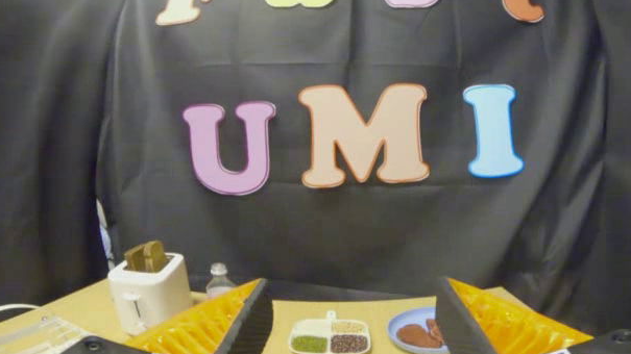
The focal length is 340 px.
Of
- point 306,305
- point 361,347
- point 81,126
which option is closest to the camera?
point 361,347

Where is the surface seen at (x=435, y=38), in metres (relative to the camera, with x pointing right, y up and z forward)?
(0.380, 0.516, 0.972)

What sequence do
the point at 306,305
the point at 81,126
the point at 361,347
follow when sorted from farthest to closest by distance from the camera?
the point at 81,126, the point at 306,305, the point at 361,347

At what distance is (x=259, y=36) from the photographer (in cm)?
103.0

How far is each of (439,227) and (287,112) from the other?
602mm

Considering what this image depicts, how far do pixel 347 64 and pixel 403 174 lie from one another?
42.6 cm

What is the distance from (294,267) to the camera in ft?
3.35

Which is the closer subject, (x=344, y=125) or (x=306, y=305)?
(x=306, y=305)

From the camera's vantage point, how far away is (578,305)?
2.812 ft

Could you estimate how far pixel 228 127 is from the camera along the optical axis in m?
1.04

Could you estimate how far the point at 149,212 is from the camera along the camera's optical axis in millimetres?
1071

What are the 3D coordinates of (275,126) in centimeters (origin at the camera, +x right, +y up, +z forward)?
(-12.2, 17.3, 102.3)

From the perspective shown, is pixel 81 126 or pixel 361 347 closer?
pixel 361 347

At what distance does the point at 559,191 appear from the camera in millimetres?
889

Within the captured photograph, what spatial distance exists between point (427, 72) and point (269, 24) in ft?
1.80

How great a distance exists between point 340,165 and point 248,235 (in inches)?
14.92

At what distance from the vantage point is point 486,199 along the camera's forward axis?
92.6 centimetres

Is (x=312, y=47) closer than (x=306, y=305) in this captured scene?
No

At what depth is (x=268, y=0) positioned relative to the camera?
1031 millimetres

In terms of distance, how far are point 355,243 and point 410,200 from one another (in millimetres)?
218

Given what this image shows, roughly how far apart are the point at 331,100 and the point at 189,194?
564 mm

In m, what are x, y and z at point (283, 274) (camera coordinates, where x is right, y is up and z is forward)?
(-0.106, -0.348, 1.027)

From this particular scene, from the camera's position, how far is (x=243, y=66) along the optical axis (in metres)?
1.03
